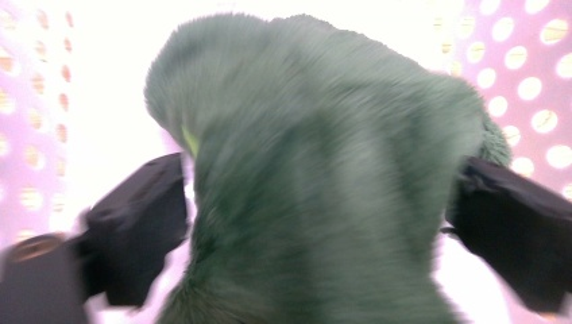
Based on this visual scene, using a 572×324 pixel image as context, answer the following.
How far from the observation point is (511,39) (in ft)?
0.417

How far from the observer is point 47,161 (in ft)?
0.376

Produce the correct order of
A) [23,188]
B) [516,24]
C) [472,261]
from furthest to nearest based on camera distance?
[472,261] > [516,24] > [23,188]

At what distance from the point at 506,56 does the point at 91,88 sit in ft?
0.647

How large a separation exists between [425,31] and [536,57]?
7.2cm

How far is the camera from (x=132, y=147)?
0.143 metres

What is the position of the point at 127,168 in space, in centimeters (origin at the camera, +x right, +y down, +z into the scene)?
(-7.6, 0.3, 14.0)

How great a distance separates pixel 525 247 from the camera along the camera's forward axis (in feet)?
0.214

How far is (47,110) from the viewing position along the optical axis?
4.60 inches

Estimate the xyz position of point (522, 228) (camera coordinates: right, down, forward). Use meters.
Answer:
(0.053, 0.015, 0.065)

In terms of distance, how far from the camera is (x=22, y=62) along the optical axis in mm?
107

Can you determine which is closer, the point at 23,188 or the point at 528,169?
the point at 23,188

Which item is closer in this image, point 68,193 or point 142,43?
point 68,193

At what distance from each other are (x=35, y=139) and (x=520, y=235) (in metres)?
0.156

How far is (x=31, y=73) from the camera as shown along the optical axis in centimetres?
11.1

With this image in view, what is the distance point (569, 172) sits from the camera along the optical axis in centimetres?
11.1

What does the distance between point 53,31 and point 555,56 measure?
0.205m
